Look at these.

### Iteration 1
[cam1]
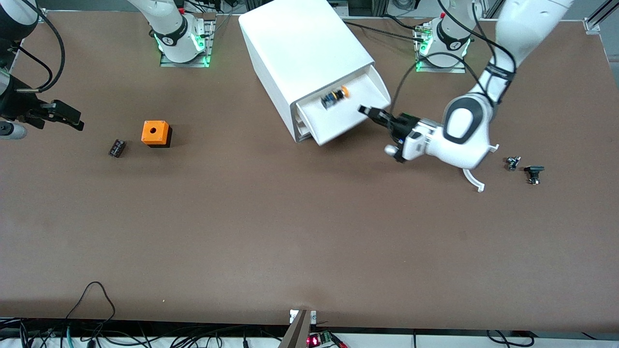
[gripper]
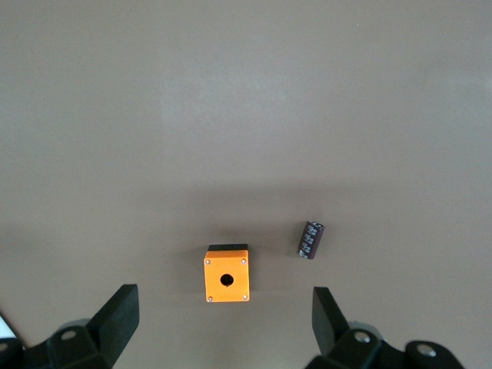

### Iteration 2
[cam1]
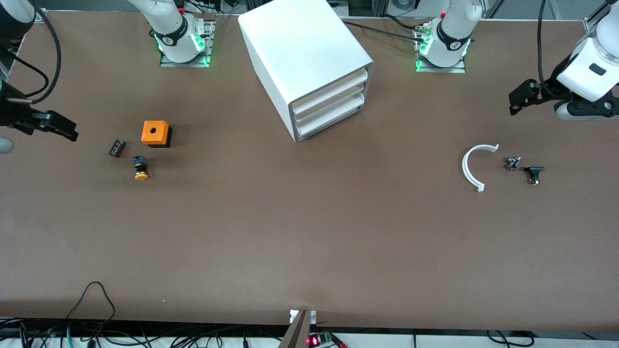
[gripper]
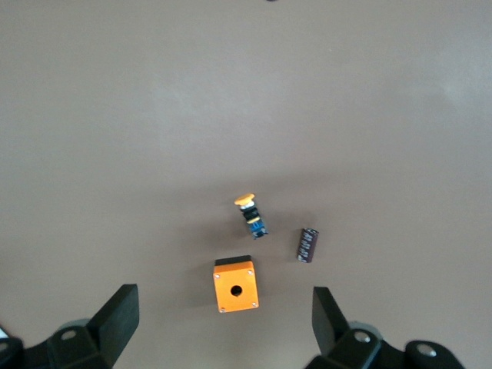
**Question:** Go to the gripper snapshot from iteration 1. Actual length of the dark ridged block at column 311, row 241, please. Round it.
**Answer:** Best guess, 6 cm.

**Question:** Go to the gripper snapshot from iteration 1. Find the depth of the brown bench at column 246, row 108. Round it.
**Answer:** The depth is 50 cm.

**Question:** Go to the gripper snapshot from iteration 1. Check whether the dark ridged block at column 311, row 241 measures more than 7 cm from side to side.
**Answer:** no

